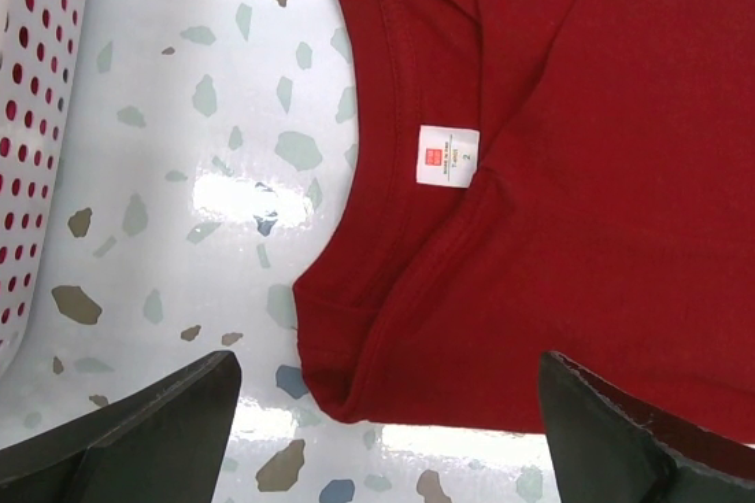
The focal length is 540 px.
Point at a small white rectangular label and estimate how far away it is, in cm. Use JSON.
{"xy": [448, 150], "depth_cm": 23.0}
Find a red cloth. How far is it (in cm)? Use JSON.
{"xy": [646, 228], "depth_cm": 23.4}
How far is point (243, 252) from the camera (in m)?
0.221
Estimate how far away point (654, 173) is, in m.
0.235
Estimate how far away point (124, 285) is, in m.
0.216
